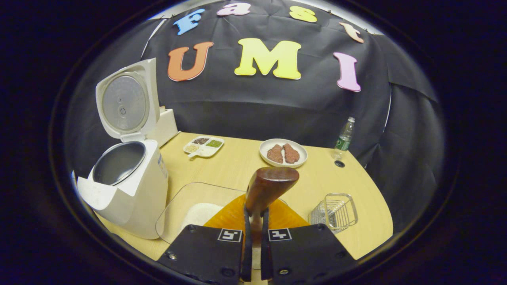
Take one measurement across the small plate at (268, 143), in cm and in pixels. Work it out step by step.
Physical span ~ 20.4 cm
Edges: (259, 150), (307, 155)
Apparent span = sqrt((307 - 259)**2 + (155 - 150)**2) = 48 px
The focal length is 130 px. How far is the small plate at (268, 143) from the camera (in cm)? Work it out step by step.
Distance from the camera = focal length * physical span / apparent span = 130 * 20.4 / 48 = 55.2 cm
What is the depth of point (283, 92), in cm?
60.4
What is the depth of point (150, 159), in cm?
21.8
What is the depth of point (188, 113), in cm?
66.7
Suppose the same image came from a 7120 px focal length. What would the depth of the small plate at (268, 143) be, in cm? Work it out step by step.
Distance from the camera = focal length * physical span / apparent span = 7120 * 20.4 / 48 = 3026.0 cm
